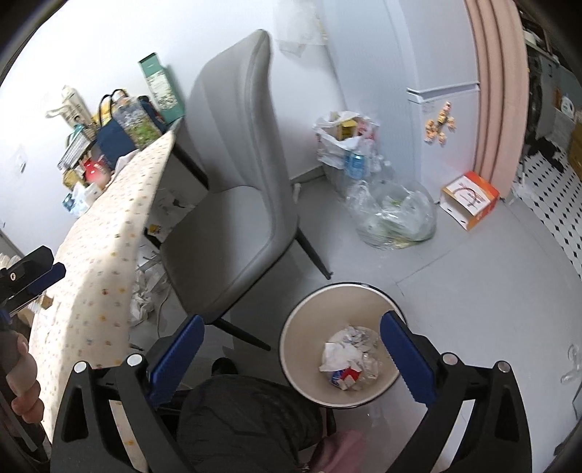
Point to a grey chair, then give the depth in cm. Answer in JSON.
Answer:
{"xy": [236, 189], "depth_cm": 74.1}

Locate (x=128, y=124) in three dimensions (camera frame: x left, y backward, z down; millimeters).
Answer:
(476, -447, -366)

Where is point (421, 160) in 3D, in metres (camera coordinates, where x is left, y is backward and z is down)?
(-0.496, -0.695, -0.339)

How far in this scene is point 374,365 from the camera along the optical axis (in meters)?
0.502

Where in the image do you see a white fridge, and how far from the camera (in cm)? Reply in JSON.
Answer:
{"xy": [444, 120], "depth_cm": 57.0}

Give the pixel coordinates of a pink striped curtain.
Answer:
(498, 91)

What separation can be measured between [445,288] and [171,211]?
4.664 ft

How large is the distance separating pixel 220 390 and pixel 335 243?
2.722 ft

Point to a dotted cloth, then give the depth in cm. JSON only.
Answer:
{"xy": [109, 247], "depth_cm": 21.9}

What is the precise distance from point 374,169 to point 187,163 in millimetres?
833

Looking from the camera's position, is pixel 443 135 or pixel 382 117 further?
pixel 382 117

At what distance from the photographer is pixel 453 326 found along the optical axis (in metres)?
0.613

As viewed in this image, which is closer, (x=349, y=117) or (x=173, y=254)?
(x=173, y=254)

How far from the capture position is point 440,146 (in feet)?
2.161

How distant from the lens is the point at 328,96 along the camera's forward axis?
0.945m

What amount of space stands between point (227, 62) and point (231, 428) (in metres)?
0.792

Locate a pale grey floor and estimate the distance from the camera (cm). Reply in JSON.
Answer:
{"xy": [455, 291], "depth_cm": 67.6}

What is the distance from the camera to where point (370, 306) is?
44.0 cm

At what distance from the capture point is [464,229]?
78.8 centimetres

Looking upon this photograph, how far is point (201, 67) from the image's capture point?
677 mm

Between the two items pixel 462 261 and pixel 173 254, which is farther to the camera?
pixel 462 261

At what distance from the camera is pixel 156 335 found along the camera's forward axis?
1073 millimetres
